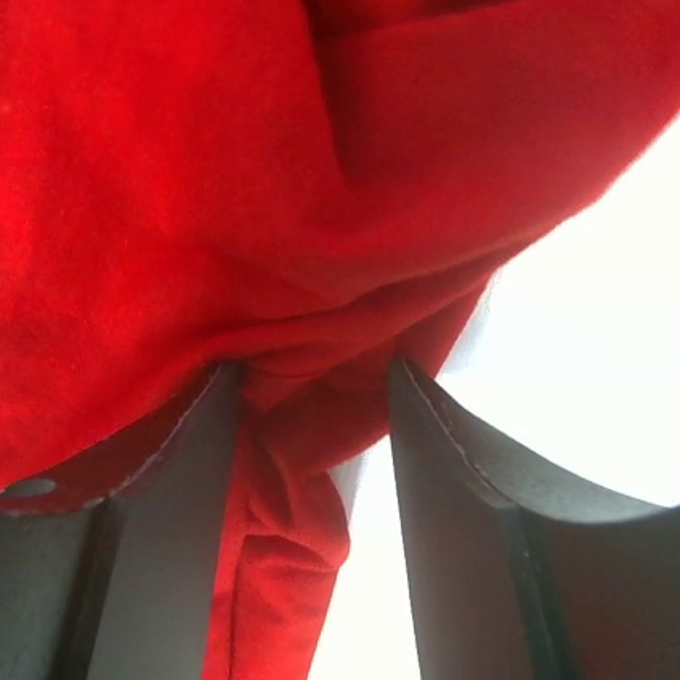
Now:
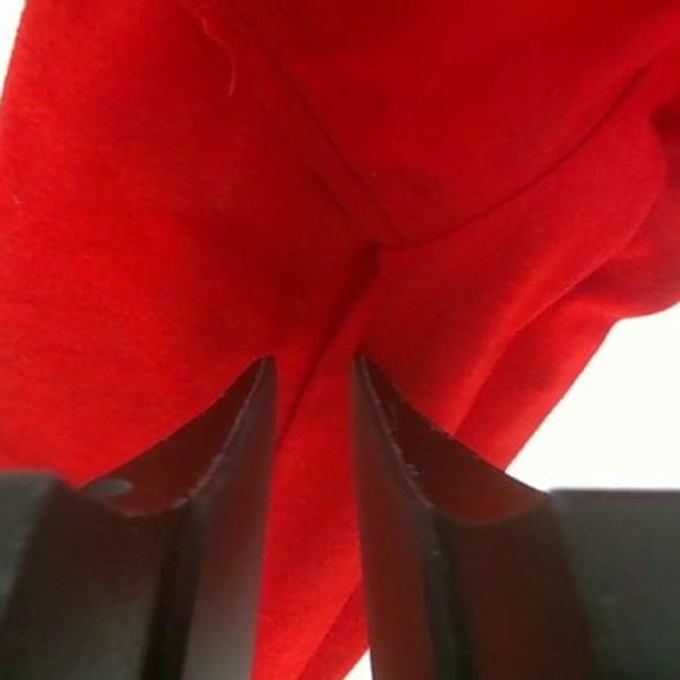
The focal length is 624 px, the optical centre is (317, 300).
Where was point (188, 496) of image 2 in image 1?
on the gripper
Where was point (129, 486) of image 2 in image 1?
on the gripper
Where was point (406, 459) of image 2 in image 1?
on the gripper
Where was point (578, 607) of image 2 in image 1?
on the gripper
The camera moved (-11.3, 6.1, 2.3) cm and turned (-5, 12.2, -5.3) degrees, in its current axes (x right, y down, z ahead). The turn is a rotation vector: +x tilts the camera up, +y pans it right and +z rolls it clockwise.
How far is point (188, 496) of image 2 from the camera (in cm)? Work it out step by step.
In image 1: it moves with the camera, so can't triangulate
Estimated depth ≈ 7.0 cm
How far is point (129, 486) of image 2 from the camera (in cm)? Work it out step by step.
In image 1: it moves with the camera, so can't triangulate
Estimated depth ≈ 7.3 cm
